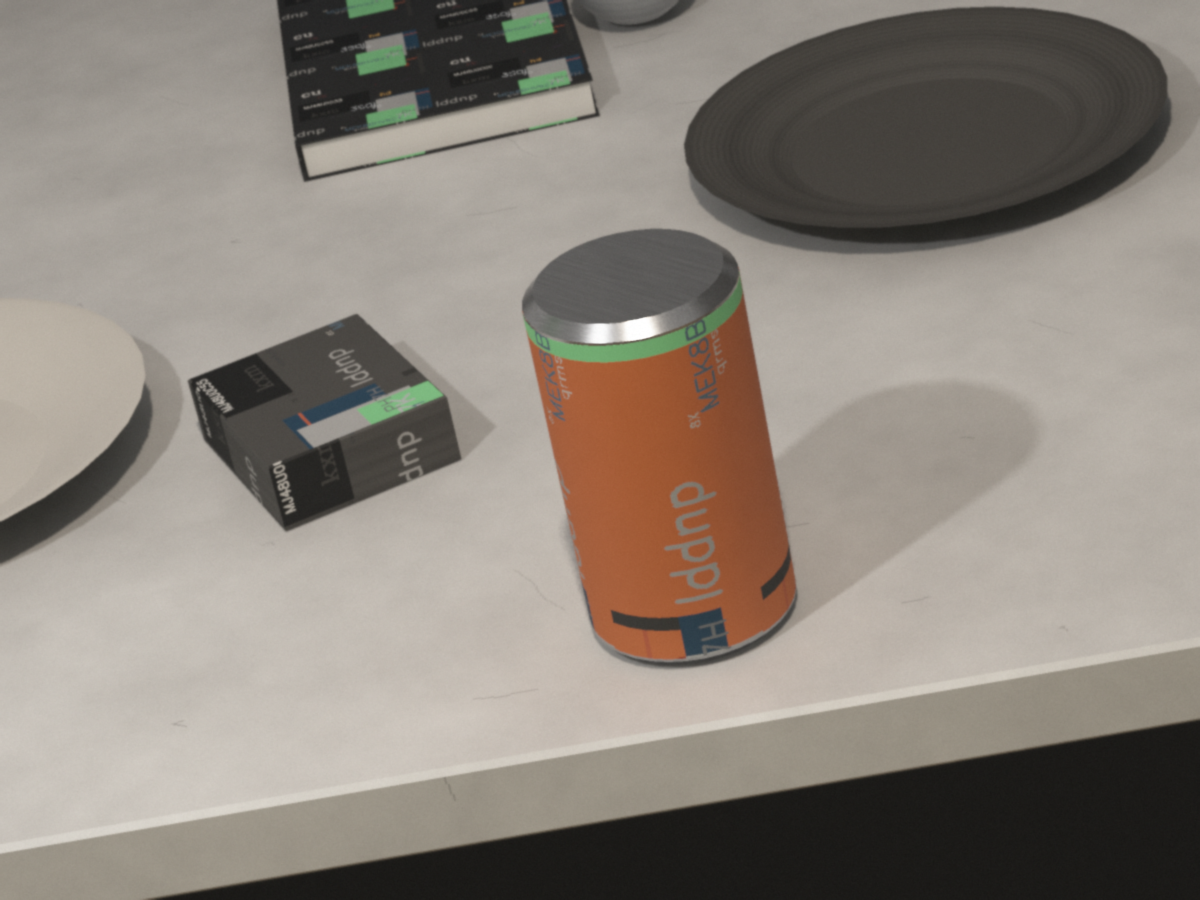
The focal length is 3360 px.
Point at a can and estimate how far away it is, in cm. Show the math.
Location: (661, 444)
Edges: (620, 232), (698, 662)
Size in the image = √((698 − 620)² + (662 − 232)²) = 437 px
Actual size ≈ 13.4 cm
Distance = focal length × actual size / size in the image = 3360 × 13.4 / 437 = 103.0 cm
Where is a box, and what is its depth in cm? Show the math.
Location: (324, 421)
Edges: (223, 460), (427, 379)
Size in the image = √((427 − 223)² + (460 − 379)²) = 219 px
Actual size ≈ 8.0 cm
Distance = focal length × actual size / size in the image = 3360 × 8.0 / 219 = 122.7 cm
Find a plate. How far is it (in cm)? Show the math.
Location: (926, 117)
Edges: (686, 159), (1165, 74)
Size in the image = √((1165 − 686)² + (159 − 74)²) = 486 px
Actual size ≈ 18.7 cm
Distance = focal length × actual size / size in the image = 3360 × 18.7 / 486 = 129.3 cm
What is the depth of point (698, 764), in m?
1.02
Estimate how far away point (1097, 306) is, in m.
1.19
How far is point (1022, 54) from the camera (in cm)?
134.9
